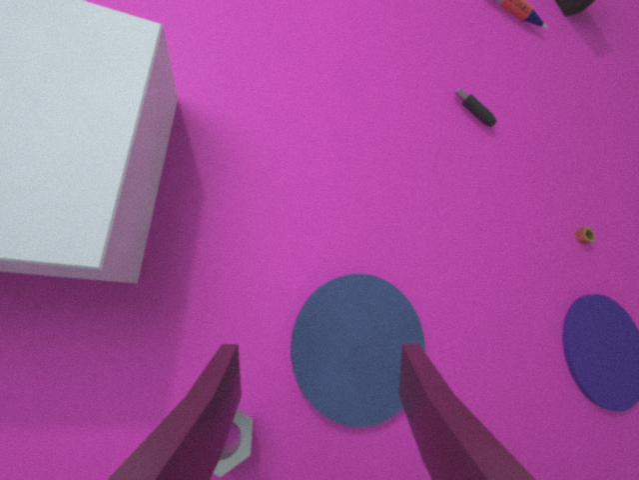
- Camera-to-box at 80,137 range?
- 11.7 centimetres.
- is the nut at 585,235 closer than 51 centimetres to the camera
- Yep.
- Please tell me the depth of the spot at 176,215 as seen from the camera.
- 17.0 centimetres.
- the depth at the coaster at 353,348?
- 17.9 centimetres.
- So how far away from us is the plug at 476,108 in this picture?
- 25.2 centimetres.
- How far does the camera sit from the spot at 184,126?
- 18.3 centimetres.
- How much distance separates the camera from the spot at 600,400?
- 22.6 centimetres.
